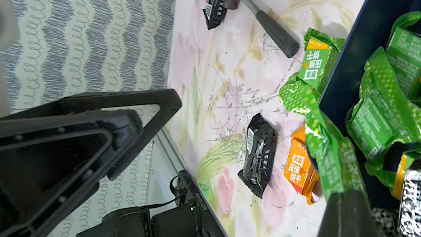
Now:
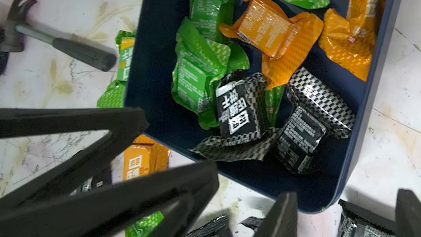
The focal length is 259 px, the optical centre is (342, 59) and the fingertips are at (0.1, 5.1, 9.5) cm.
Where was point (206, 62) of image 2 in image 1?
[395, 115]
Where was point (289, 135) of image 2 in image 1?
out of view
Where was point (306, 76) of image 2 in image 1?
out of view
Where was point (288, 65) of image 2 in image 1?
out of view
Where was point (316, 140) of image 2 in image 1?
out of view
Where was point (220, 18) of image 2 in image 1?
out of view
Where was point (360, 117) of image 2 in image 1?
out of view
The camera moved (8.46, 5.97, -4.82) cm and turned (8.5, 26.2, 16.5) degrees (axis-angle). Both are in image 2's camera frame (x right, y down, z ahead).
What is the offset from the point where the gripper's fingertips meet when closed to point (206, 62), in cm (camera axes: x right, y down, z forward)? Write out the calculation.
Same point in image 1: (395, 115)
Lens distortion: small
With the camera's turn undone = (395, 115) rotated by (-8.5, -26.2, -16.5) degrees = (296, 156)
Shift in y = 156 - 62 = 94 px
Pixels from centre = 156 - 59 = 97 px
Depth = (focal length * move down - pixels from centre * move ahead) / shift = (259 * 5.97 - 97 * (-4.82)) / 94 = (1546.23 - (-467.54)) / 94 = 2013.77 / 94 = 21.4 cm
Right of the camera = (x - centre x) * depth / focal length = (206 - 342) * 21.4 / 259 = -11.2 cm
Down from the camera = (y - centre y) * depth / focal length = (62 - 59) * 21.4 / 259 = 0.2 cm
Offset = (right, down, depth) - fingertips = (-11.2, 0.2, 21.4) - (0.1, 5.1, 9.5) = (-11.3, -4.9, 11.9) cm
Between the fingers? no
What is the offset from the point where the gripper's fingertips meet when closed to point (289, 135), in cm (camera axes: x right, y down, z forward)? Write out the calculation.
Same point in image 1: out of view, so can't triangulate
Depth by eye ~ 20.8 cm
Right of the camera ~ -4.3 cm
Down from the camera ~ 5.7 cm
Offset = (right, down, depth) - fingertips = (-4.3, 5.7, 20.8) - (0.1, 5.1, 9.5) = (-4.4, 0.6, 11.3) cm
Between the fingers? no
